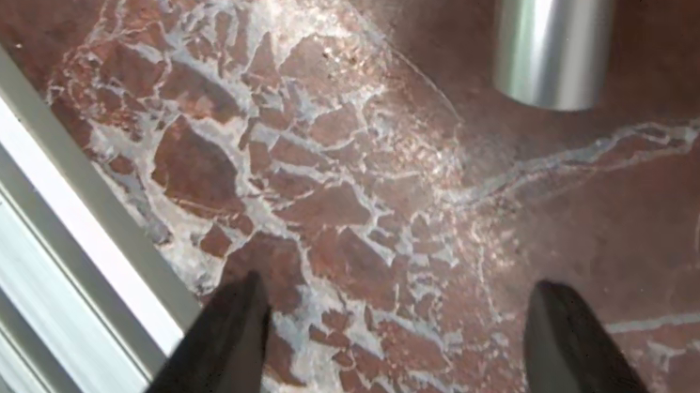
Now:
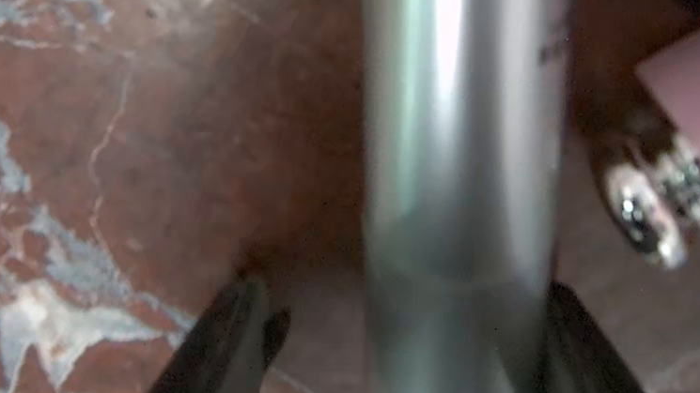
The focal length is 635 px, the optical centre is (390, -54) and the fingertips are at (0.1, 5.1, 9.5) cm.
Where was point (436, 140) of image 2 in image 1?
out of view
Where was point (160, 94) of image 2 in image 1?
out of view
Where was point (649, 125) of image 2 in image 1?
out of view
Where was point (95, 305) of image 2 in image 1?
[313, 7]
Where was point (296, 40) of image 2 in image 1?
out of view
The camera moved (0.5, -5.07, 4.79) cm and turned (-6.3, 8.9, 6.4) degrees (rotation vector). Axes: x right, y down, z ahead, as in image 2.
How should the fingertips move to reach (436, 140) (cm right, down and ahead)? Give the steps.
Match in image 1: out of view, so can't triangulate
Depth by eye ≈ 6.5 cm
Right of the camera = (x - centre x) · depth / focal length = (436 - 390) · 6.5 / 635 = 0.5 cm
Down from the camera = (y - centre y) · depth / focal length = (140 - (-54)) · 6.5 / 635 = 2.0 cm
Offset = (right, down, depth) - fingertips = (0.5, 2.0, 6.5) - (0.1, 5.1, 9.5) = (0.4, -3.1, -3.0) cm
Is that point where the fingertips would close? no
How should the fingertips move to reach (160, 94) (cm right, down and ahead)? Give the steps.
Match in image 1: out of view, so can't triangulate
Depth by eye ≈ 8.7 cm
Right of the camera = (x - centre x) · depth / focal length = (160 - 390) · 8.7 / 635 = -3.2 cm
Down from the camera = (y - centre y) · depth / focal length = (94 - (-54)) · 8.7 / 635 = 2.0 cm
Offset = (right, down, depth) - fingertips = (-3.2, 2.0, 8.7) - (0.1, 5.1, 9.5) = (-3.3, -3.1, -0.8) cm
Is that point where the fingertips would close? no
